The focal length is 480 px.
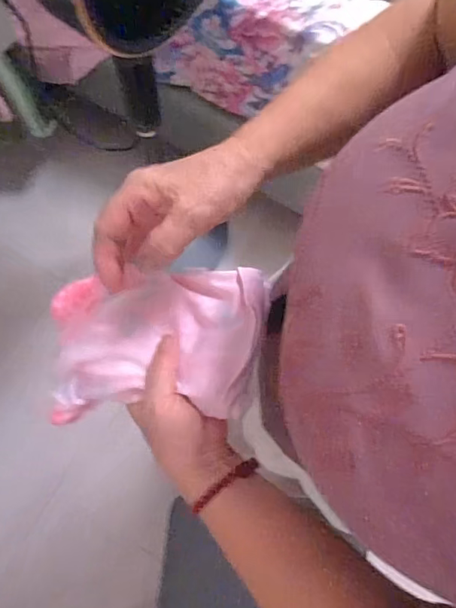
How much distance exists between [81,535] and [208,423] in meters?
0.94

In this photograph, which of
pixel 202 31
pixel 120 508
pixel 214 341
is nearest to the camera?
pixel 214 341

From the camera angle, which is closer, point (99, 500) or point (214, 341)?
point (214, 341)

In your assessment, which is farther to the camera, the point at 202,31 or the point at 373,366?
the point at 202,31

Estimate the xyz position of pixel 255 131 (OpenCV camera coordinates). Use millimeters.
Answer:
(19, -122, 337)

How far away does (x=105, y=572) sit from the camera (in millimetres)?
1089

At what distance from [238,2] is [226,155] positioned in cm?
66.0

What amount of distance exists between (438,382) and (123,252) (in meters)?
0.23

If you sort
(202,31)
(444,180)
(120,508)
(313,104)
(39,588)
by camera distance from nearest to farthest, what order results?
(444,180) < (313,104) < (202,31) < (39,588) < (120,508)

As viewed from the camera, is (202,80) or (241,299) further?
(202,80)

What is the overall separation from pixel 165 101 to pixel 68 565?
106.3 centimetres

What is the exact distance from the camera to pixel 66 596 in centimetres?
104.1

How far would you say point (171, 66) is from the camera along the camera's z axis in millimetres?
996

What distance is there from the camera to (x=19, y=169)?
1.18 m

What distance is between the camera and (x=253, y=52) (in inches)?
34.93

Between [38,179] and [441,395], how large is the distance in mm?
1226

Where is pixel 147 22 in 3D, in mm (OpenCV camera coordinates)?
(-94, -326, 556)

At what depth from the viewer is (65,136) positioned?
115.9cm

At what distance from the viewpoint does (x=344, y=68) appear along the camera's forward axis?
33.8 cm

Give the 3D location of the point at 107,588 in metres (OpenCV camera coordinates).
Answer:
(-0.270, 0.636, 1.070)

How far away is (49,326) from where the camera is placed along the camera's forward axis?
4.342ft

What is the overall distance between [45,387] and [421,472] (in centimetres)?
125.6

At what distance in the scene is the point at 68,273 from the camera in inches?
52.14
